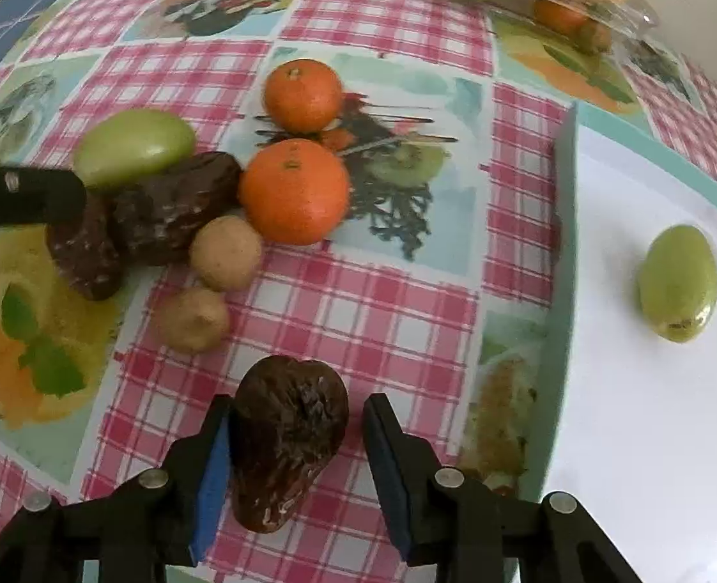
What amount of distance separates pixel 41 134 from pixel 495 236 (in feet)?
0.841

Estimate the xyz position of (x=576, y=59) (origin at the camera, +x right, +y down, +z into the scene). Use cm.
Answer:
(16.1, -16.1, 20.9)

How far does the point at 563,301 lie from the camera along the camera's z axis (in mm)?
124

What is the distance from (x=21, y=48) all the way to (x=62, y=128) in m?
0.187

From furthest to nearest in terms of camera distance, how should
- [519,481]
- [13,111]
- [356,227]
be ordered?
[13,111] > [356,227] > [519,481]

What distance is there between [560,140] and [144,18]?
0.282 meters

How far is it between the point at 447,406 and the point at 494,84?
16.7 centimetres

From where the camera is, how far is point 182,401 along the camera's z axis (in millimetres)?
124

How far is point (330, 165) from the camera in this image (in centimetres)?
12.9

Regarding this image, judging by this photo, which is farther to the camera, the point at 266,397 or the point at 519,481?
the point at 519,481

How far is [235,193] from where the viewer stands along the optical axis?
13.9 cm

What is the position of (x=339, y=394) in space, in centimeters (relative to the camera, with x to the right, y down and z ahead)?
(-0.5, 2.8, 10.4)

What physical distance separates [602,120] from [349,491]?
0.193 m

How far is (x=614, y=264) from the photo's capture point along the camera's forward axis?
0.492ft

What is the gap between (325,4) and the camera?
207mm

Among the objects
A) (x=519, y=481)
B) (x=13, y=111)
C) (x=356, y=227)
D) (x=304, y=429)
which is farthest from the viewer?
(x=13, y=111)

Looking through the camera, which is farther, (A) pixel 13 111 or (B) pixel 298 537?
(A) pixel 13 111

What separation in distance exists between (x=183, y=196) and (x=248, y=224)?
2.5 centimetres

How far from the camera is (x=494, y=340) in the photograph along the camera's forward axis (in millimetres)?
139

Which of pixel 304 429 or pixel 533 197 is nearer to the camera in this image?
pixel 304 429

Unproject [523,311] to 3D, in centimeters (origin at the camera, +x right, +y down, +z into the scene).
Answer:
(6.5, 0.7, 14.4)

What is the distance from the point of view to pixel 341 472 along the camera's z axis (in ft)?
0.393

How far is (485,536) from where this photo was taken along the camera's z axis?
0.196 ft
